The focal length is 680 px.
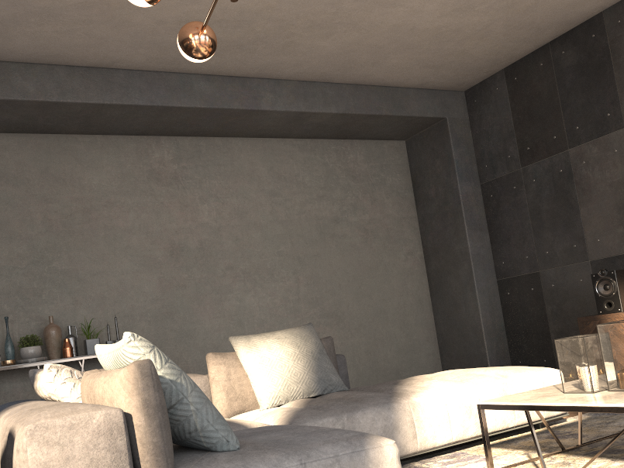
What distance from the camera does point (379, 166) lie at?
7.57m

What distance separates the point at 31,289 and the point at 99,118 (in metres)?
1.52

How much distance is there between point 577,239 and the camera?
616cm

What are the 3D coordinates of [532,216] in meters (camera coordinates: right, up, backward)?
(2.12, 0.17, -6.60)

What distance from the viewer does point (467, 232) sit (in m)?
6.99

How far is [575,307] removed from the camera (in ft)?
20.3

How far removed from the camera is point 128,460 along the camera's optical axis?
70.4 inches

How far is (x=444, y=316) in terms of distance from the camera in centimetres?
734

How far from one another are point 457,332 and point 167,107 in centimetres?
372

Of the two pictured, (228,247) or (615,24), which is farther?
(228,247)

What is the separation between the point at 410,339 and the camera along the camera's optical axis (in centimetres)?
729

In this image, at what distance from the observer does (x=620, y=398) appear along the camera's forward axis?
2385 mm

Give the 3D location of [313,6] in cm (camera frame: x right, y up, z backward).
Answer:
(1, 164, -505)

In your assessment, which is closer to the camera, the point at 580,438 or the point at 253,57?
the point at 580,438

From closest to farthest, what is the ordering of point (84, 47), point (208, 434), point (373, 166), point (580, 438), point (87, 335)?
point (208, 434) < point (580, 438) < point (84, 47) < point (87, 335) < point (373, 166)

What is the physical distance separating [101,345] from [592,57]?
16.7 feet

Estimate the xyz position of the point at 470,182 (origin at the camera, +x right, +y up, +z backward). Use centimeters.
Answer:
(164, 53, -715)

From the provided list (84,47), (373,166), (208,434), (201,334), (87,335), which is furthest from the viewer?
(373,166)

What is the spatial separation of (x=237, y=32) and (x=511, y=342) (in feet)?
13.2

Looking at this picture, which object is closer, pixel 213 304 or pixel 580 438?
pixel 580 438

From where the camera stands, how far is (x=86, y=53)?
5.26 m

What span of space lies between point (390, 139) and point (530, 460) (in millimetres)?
5189

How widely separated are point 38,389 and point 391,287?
4.93 m
